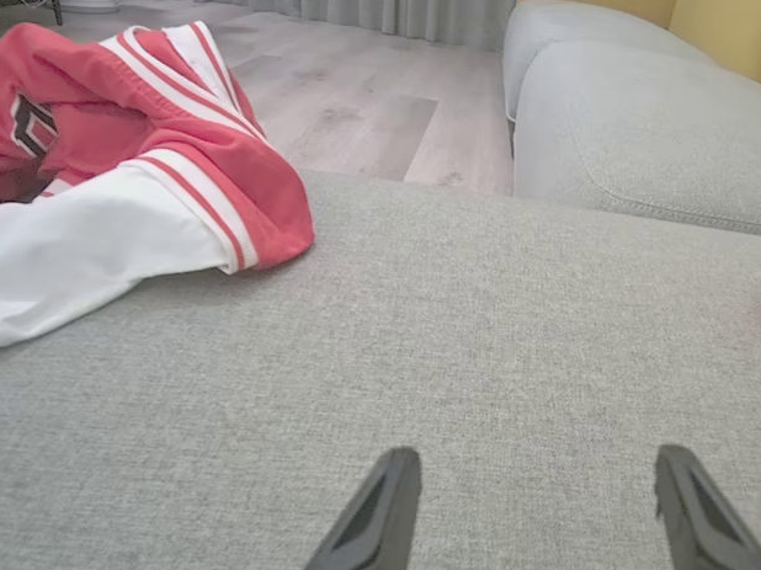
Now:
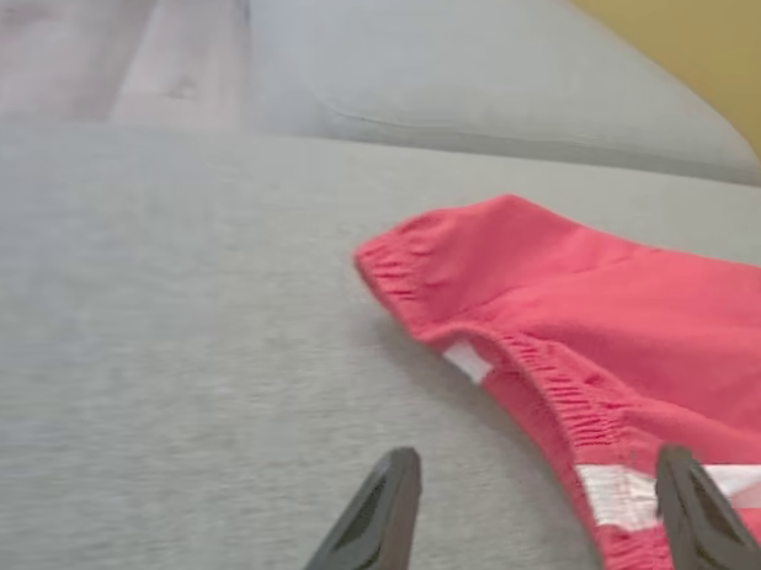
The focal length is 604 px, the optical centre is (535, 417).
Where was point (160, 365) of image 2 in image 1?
[554, 358]
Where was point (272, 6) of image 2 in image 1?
[553, 112]
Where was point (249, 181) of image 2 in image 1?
[588, 236]
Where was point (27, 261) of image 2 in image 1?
[446, 273]
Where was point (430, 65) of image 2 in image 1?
[700, 161]
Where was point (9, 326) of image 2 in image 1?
[443, 316]
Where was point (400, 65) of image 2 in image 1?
[674, 160]
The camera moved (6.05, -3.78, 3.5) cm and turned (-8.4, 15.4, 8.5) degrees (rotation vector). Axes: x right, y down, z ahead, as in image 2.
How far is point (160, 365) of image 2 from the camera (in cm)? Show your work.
Match in image 1: (554, 358)
Lens distortion: small
Without the rotation = (554, 358) rotated by (8.4, -15.4, -8.5) degrees = (371, 273)
Parallax in x = 371 - 160 = 211 px
Pixels from centre = 371 - 535 = -164 px
Depth = (focal length × move right - pixels from centre × move ahead) / parallax = (604 × 6.05 - (-164) × 3.5) / 211 = (3654.2 - (-574)) / 211 = 4228.2 / 211 = 20.0 cm
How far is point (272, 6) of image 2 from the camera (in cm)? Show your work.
Match in image 1: (553, 112)
Lens distortion: too large to triangulate
Depth ≈ 77.6 cm
